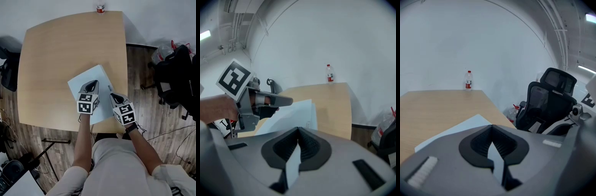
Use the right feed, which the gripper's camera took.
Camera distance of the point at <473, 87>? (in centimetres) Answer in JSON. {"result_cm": 66.9}
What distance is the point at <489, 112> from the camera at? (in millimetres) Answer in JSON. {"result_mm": 364}
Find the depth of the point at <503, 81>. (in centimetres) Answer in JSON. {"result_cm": 86.3}
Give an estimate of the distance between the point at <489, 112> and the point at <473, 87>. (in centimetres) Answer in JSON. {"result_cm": 45.3}
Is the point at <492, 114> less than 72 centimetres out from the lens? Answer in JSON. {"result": true}
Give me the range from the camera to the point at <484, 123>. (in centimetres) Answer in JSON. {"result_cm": 27.4}
